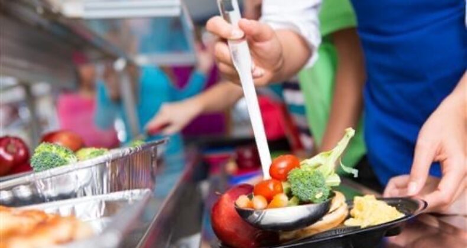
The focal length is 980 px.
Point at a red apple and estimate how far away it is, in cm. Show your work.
Pixel: (64, 139)
Edge pixels: (44, 135), (84, 143)
Apparent span = √((84 − 44)² + (143 − 135)²) = 41 px
Real span ≈ 6.1 cm
Depth = focal length × real span ÷ apparent span = 980 × 6.1 ÷ 41 = 145.8 cm
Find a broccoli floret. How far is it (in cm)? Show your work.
Pixel: (51, 157)
Edge pixels: (31, 159), (74, 154)
Apparent span = √((74 − 31)² + (159 − 154)²) = 43 px
Real span ≈ 5.2 cm
Depth = focal length × real span ÷ apparent span = 980 × 5.2 ÷ 43 = 118.5 cm
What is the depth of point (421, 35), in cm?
156.8
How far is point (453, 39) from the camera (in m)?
1.55
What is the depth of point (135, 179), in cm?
123.7
